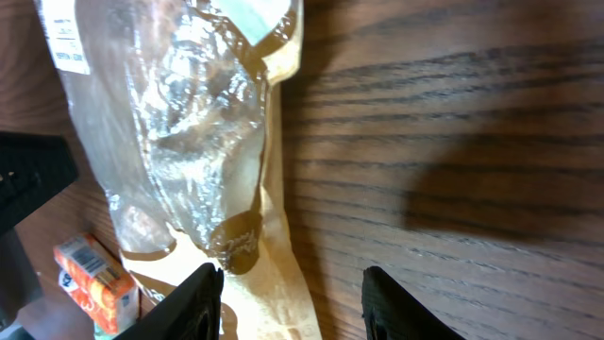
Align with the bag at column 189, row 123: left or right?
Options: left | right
left
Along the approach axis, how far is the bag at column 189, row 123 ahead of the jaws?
1.7 centimetres
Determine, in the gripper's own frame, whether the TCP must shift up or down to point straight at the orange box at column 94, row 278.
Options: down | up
down
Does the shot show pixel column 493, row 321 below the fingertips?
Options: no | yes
yes
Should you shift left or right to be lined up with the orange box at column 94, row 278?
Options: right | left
left
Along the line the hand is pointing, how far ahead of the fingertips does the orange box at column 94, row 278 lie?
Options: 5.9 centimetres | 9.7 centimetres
9.7 centimetres
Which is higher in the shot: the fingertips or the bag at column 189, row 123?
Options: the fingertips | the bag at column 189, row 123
the bag at column 189, row 123
